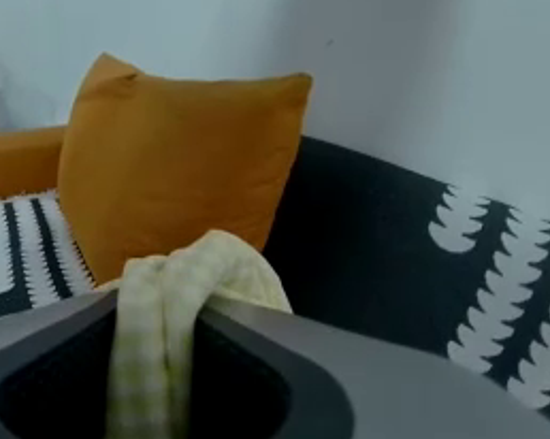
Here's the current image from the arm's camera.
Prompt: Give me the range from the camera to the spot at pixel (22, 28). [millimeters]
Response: Roughly 838 millimeters from the viewpoint.

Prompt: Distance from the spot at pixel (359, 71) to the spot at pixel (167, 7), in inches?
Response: Roughly 16.5 inches.

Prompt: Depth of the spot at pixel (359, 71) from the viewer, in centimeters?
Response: About 37.8 centimeters from the camera.

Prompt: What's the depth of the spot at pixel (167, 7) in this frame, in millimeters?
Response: 526 millimeters or so.

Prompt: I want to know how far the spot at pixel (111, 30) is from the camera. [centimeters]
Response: Estimated at 65.5 centimeters.

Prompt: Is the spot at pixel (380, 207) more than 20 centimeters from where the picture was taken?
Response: Yes.

